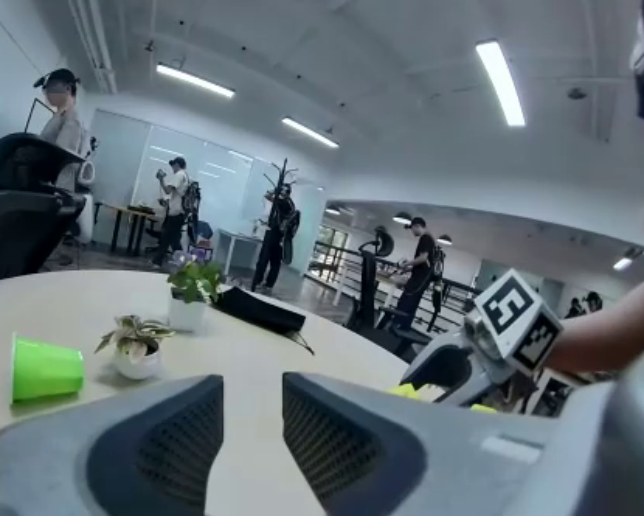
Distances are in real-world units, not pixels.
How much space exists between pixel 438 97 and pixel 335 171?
293.8cm

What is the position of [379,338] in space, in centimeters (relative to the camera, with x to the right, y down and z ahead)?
(38.0, 50.4, 150.3)

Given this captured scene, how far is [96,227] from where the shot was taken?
261.6 centimetres

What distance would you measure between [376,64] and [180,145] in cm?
355.2

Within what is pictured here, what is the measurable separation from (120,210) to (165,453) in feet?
13.16

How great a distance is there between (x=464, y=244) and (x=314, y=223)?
315.5 cm

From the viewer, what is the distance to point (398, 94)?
3618 millimetres

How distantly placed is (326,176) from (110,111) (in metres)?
4.81

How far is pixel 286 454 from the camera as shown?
0.710 ft

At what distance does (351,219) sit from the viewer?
19.218ft

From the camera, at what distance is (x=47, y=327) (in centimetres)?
18.8

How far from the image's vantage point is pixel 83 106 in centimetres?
216.2

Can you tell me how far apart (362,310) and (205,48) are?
13.834ft

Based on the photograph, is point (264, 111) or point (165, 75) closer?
point (165, 75)

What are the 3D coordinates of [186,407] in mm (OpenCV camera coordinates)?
(-45, 55, 66)

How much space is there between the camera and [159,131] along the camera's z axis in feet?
10.51

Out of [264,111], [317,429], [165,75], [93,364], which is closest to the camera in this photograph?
[317,429]

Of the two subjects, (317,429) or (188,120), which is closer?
(317,429)

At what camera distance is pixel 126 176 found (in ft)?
9.75

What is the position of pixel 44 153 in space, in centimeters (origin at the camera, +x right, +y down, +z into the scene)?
(-60.6, -25.6, 26.5)

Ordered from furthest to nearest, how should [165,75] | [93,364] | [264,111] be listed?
[264,111]
[165,75]
[93,364]

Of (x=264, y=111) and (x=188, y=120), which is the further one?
(x=264, y=111)

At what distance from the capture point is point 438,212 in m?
4.29
